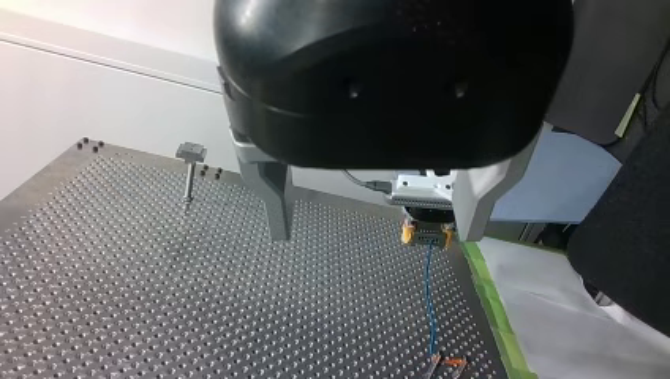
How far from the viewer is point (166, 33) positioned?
5.171ft

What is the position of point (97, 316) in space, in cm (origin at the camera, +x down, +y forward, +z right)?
(13.7, 59.0, -29.7)

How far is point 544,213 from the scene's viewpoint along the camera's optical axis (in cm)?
109.5

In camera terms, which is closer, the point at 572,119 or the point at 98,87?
the point at 98,87

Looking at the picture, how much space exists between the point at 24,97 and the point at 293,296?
1.168 metres

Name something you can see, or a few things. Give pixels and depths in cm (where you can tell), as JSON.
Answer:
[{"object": "flat-headed post", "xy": [190, 169], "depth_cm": 85.2}, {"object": "held connector", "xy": [427, 234]}, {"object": "orange-tipped clip", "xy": [446, 362], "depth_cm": 67.9}]

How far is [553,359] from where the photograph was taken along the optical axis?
2.508 feet

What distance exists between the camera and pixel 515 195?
3.778 ft

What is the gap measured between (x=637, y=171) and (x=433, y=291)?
52.4cm

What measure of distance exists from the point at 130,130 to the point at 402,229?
3.052ft

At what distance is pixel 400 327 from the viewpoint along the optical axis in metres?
0.725

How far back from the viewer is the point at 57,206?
0.763 meters

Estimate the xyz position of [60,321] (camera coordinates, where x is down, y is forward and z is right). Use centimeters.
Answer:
(13.8, 56.9, -33.0)

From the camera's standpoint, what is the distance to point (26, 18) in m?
1.508

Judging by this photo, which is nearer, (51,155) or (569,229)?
(569,229)

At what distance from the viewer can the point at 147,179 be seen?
2.993 feet

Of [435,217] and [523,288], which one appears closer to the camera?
[435,217]

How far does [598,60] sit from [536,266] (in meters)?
0.704
